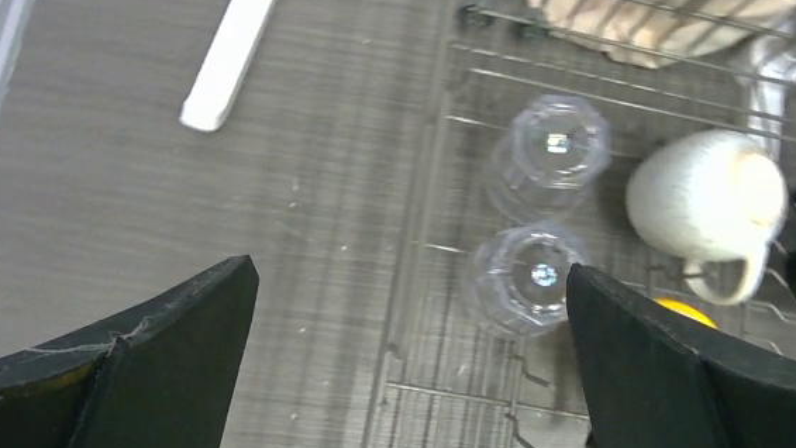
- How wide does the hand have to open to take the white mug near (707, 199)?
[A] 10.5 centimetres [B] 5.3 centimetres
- [A]
